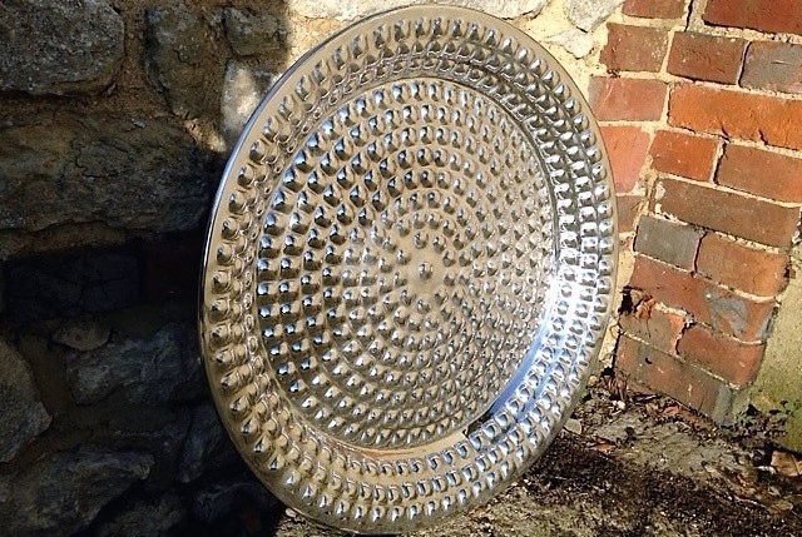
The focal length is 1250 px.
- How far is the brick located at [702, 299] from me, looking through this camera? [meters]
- About 1.816 m.
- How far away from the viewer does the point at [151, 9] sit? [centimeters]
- About 133.5 cm.
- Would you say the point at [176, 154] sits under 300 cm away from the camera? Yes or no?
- Yes.
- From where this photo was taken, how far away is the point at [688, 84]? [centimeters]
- About 178.9 cm.
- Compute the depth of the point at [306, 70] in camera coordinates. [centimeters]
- About 127.2 cm.
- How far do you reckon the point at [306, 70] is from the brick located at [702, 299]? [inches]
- About 31.6 in.
